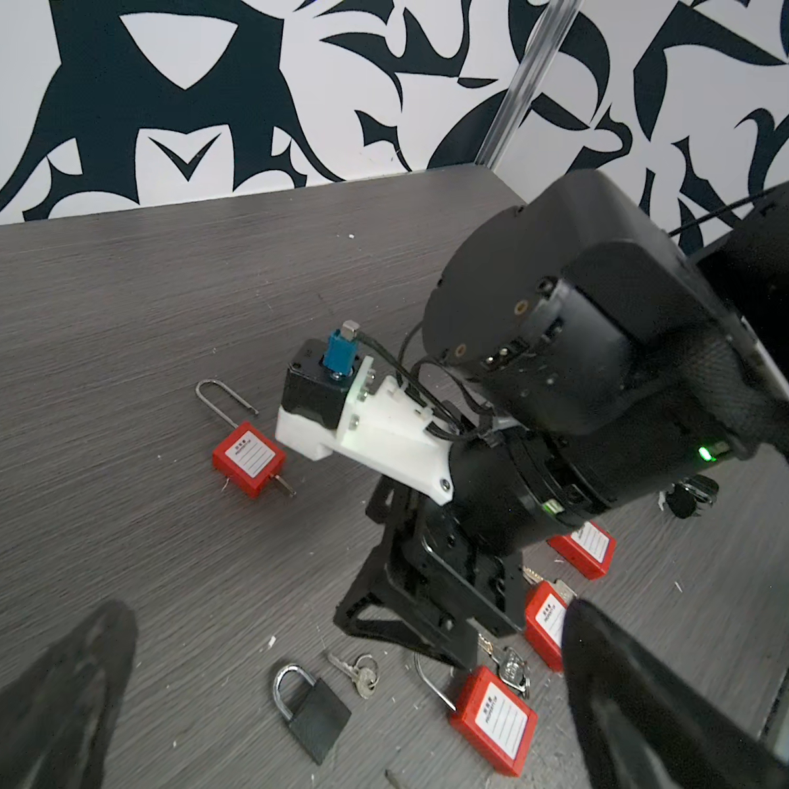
### If the photo were cut along a vertical line running between the red padlock located at (493, 718) and the silver key located at (361, 675), which piece would hold the silver key located at (361, 675), the right or left one?
Left.

### If the black padlock located at (318, 721) and the red padlock located at (493, 718) are sorted by x with reverse=True, which ends up last, the black padlock located at (318, 721) or the red padlock located at (493, 718)?
The black padlock.

